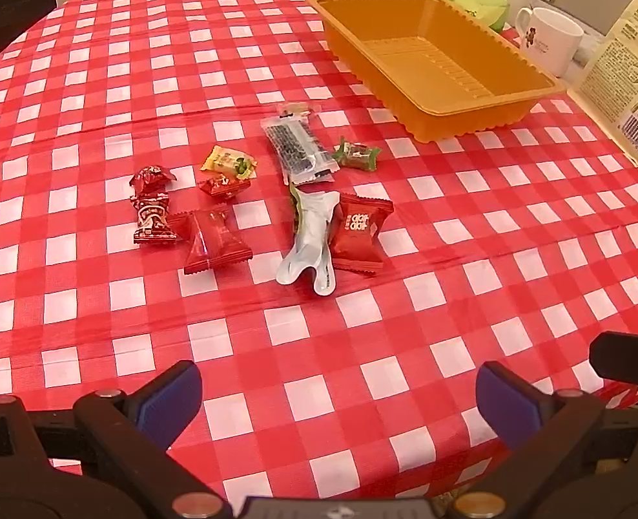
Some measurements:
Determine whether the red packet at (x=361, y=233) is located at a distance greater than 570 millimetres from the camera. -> No.
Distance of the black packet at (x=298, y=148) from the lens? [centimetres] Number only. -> 43
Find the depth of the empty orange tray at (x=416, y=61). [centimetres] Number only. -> 60
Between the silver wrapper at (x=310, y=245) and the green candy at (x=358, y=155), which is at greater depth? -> green candy
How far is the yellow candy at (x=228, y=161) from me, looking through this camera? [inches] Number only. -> 17
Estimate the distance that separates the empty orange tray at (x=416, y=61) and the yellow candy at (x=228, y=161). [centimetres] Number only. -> 32
